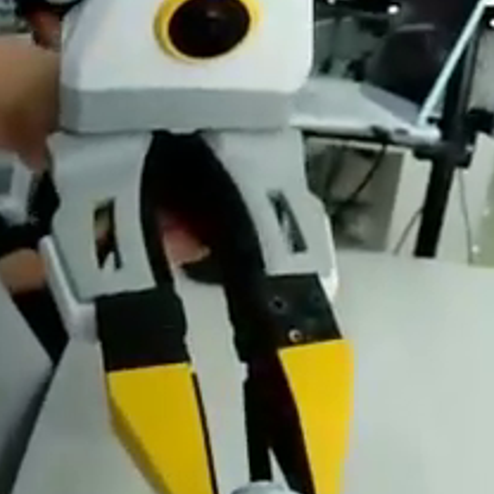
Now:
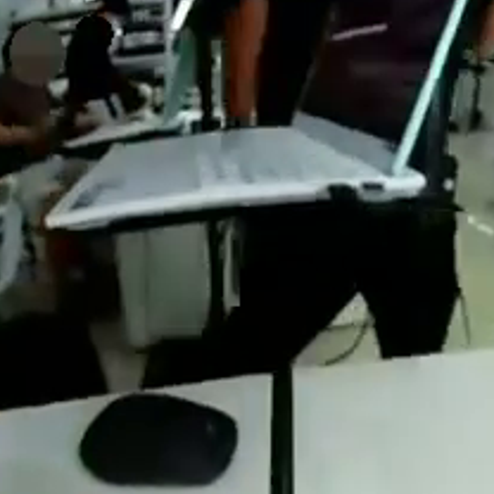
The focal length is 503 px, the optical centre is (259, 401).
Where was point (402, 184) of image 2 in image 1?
[422, 133]
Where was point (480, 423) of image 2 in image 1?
[458, 299]
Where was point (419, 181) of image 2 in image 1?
[435, 133]
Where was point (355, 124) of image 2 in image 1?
[400, 92]
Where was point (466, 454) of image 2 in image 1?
[442, 311]
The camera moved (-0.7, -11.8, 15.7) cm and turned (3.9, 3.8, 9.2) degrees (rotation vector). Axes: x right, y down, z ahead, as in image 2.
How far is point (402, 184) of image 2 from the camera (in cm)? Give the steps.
In image 1: (422, 133)
Lens distortion: too large to triangulate
Depth ~ 32.2 cm
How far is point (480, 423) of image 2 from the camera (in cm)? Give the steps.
In image 1: (458, 299)
Lens distortion: too large to triangulate
Depth ~ 34.6 cm
